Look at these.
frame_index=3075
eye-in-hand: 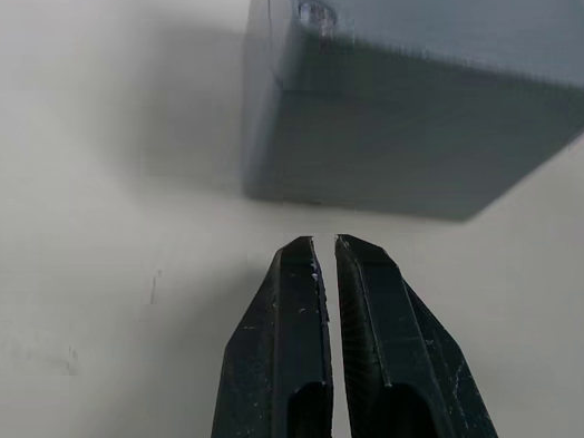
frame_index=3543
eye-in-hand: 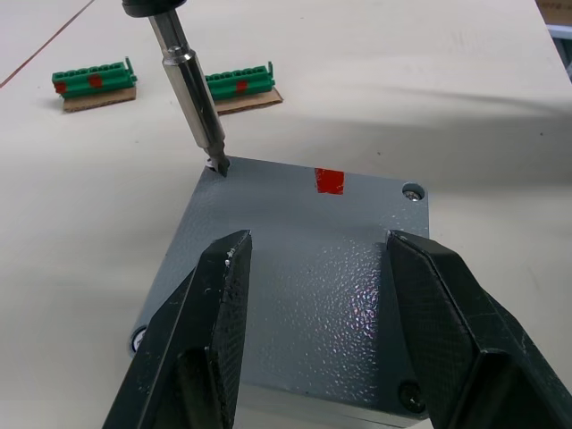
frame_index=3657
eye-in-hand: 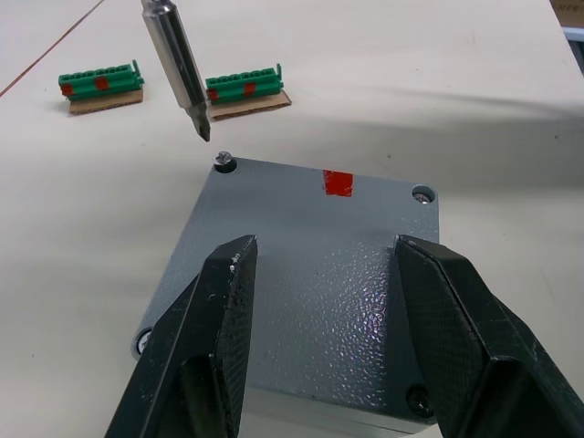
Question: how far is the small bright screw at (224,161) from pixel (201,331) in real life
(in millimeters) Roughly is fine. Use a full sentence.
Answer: The Euclidean distance from pixel (201,331) to the small bright screw at (224,161) measures 75 mm.

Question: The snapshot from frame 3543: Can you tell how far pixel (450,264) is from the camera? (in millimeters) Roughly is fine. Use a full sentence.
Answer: In camera coordinates, pixel (450,264) has a depth of 72 mm.

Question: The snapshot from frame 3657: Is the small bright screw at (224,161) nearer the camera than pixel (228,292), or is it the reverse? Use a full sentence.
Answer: Depth-wise, of the small bright screw at (224,161) and pixel (228,292), the nearer is pixel (228,292).

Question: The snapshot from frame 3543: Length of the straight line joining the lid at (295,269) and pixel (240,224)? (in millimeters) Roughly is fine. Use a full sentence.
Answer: Going straight from the lid at (295,269) to pixel (240,224) covers 24 mm.

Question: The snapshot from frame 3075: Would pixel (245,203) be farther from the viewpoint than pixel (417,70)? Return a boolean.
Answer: true

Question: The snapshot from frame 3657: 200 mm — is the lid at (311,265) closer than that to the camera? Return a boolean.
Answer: true

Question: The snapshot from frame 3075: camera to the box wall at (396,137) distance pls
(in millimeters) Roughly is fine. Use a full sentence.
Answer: The camera's distance to the box wall at (396,137) comes out to 105 mm.

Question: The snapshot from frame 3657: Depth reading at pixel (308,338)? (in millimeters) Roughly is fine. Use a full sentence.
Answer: The depth of pixel (308,338) is 85 mm.

